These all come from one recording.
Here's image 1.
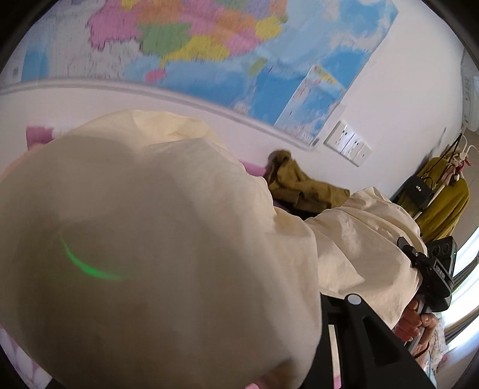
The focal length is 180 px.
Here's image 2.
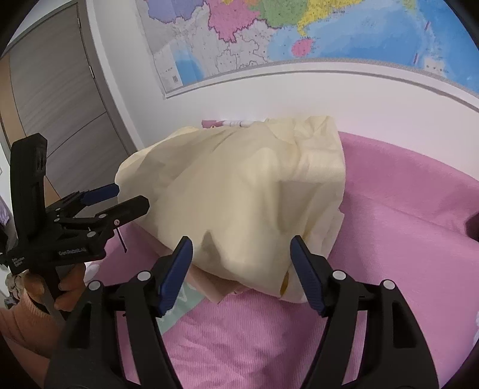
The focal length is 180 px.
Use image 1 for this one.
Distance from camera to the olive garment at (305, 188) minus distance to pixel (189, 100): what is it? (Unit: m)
Approximately 0.133 m
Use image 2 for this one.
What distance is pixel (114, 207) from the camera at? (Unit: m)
Approximately 0.130 m
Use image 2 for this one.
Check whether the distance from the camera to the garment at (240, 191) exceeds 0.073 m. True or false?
True
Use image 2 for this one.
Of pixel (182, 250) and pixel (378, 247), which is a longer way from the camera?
Pixel (378, 247)
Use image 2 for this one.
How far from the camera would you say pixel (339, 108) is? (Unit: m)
Approximately 0.220 m
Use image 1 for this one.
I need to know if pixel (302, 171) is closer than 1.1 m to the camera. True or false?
True
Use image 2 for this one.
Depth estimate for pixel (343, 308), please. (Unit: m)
Approximately 0.050 m
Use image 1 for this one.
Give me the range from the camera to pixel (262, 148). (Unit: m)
Approximately 0.439 m
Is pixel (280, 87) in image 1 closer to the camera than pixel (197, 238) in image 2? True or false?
False
